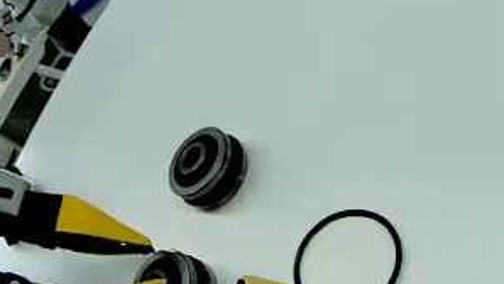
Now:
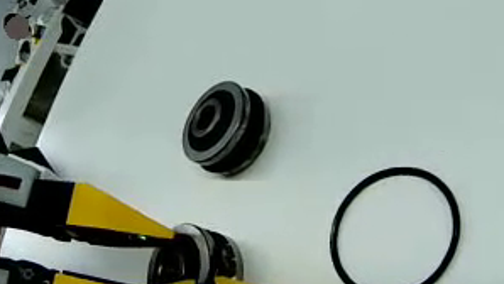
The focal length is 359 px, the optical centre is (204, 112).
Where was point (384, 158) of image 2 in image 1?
[343, 200]
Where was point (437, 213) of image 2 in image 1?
[383, 249]
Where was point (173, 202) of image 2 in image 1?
[156, 228]
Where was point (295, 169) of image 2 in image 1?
[266, 207]
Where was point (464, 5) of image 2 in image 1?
[422, 75]
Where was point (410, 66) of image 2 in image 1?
[370, 125]
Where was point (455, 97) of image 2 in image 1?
[406, 153]
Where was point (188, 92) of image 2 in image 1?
[173, 131]
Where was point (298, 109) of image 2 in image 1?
[272, 153]
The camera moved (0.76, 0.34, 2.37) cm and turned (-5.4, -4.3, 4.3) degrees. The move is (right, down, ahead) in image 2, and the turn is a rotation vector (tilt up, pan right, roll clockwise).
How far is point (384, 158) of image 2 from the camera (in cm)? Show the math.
Same point in image 1: (343, 200)
Lens distortion: too large to triangulate
Depth by eye: about 10.9 cm
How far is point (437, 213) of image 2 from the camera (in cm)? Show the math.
Same point in image 1: (383, 249)
Lens distortion: too large to triangulate
Depth by eye: about 8.6 cm
